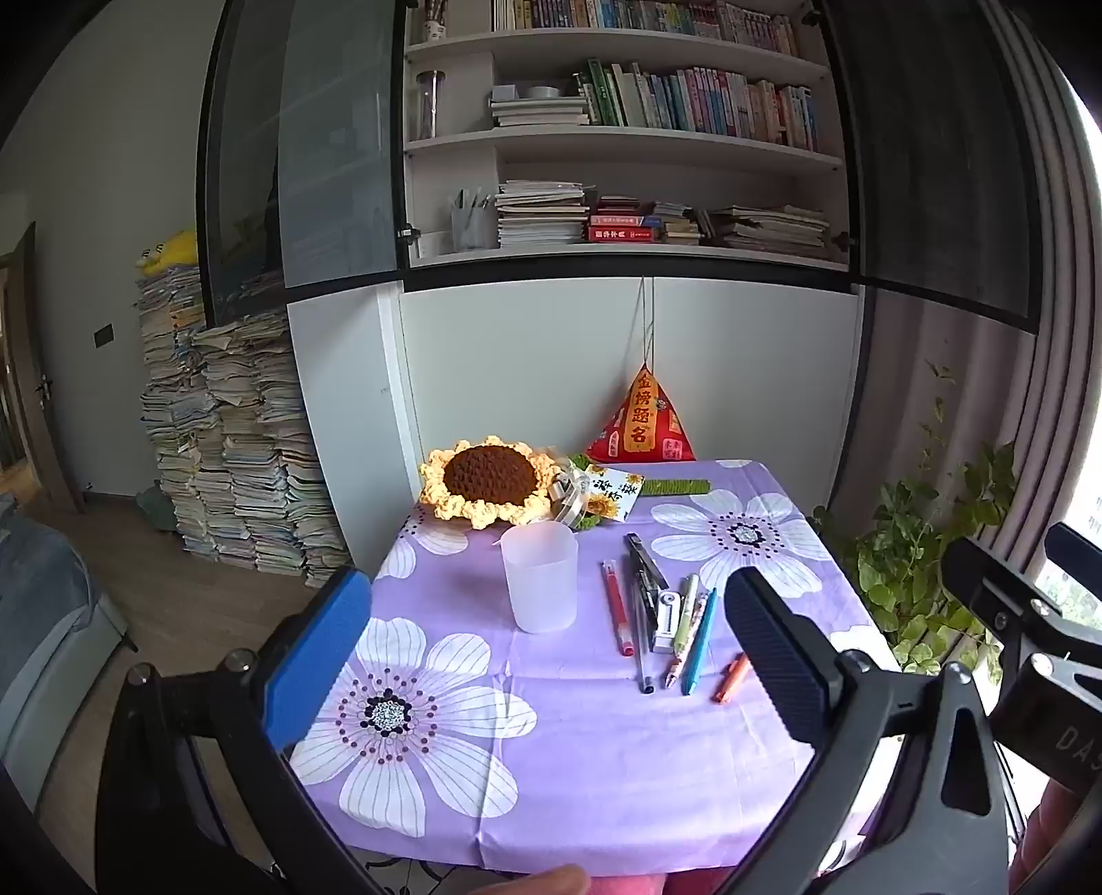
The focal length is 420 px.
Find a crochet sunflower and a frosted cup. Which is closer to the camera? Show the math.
Crochet sunflower: pixel (490, 480), depth ≈ 56.5 cm
Frosted cup: pixel (540, 577), depth ≈ 36.8 cm
Depths: 36.8 < 56.5
Answer: frosted cup
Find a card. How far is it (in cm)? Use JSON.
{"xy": [616, 497], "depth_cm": 58.6}
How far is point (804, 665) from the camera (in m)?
0.066
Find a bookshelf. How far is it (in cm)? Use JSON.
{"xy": [620, 144], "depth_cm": 76.3}
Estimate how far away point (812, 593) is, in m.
0.409
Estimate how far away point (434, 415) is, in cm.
91.6
